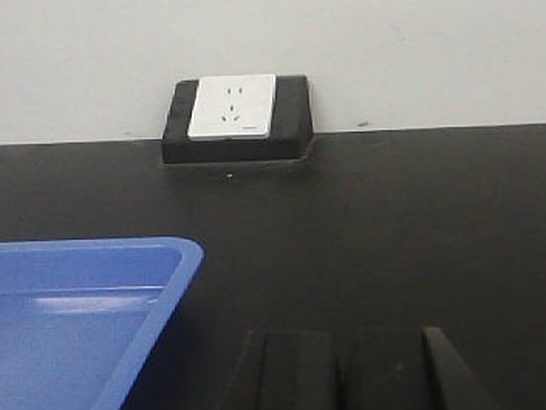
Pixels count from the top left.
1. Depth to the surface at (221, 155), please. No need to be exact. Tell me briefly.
797 millimeters or so.
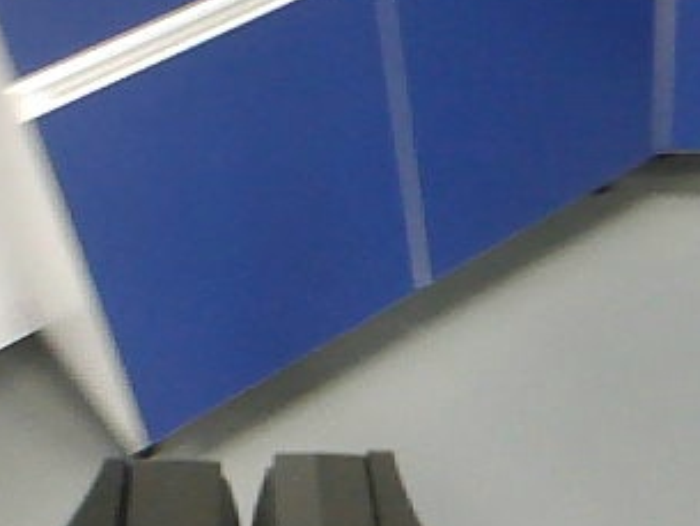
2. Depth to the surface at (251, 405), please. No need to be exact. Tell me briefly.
1346 millimeters or so.
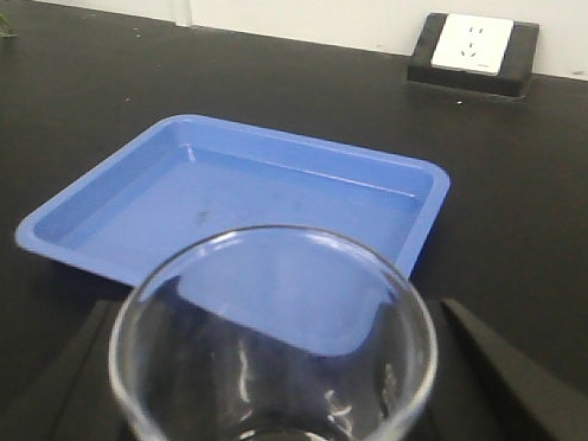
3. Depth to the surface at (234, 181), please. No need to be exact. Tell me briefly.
604 millimeters or so.
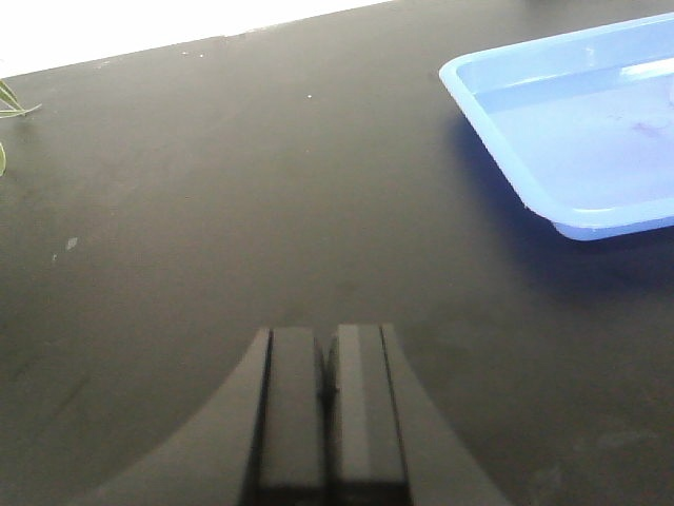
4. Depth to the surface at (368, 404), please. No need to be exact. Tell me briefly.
86 millimeters or so.
